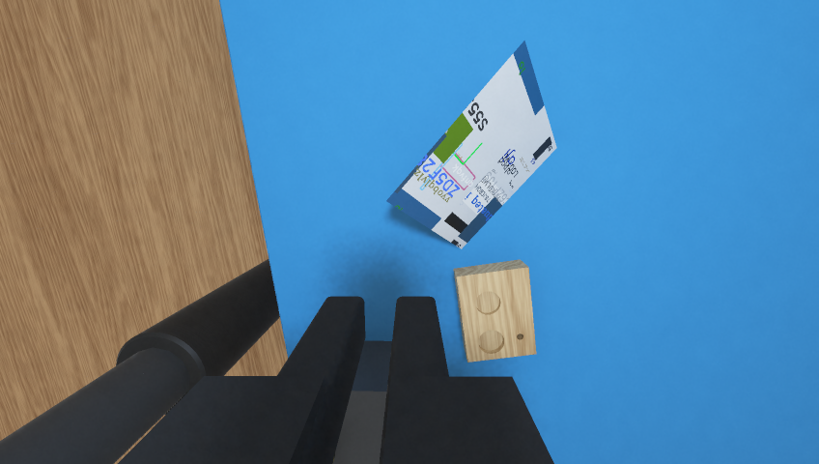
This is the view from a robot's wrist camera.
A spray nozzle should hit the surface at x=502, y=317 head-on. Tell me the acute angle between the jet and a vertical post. 0°
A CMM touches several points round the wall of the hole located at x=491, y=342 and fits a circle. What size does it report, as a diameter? 2.3 cm
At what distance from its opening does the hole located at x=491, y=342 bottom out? 0.5 cm
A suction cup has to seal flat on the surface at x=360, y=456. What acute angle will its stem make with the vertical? 0°
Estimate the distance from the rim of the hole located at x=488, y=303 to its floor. 0.4 cm
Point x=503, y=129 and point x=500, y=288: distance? 13.4 cm
